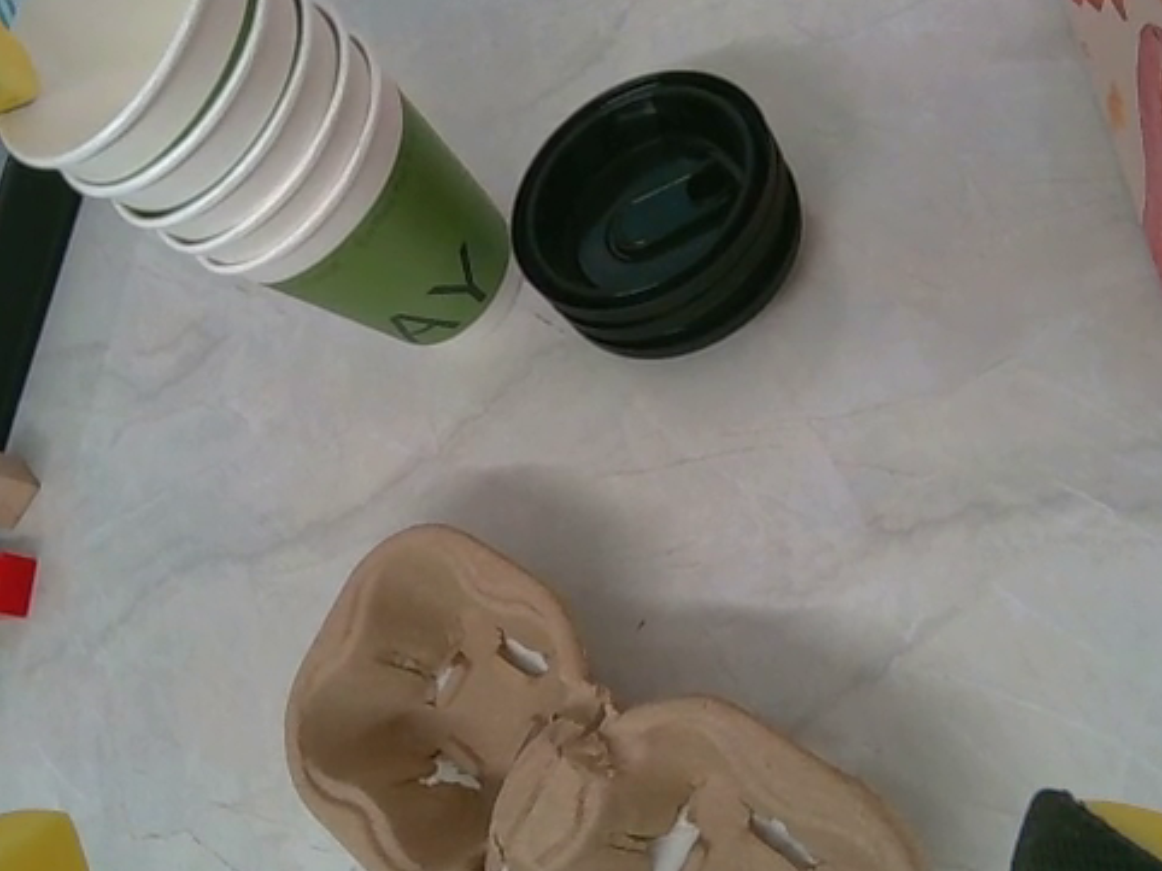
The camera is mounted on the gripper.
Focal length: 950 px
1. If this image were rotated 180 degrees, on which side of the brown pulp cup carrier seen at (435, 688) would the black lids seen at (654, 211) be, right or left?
left
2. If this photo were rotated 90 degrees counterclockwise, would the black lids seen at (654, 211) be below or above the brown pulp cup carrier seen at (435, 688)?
above
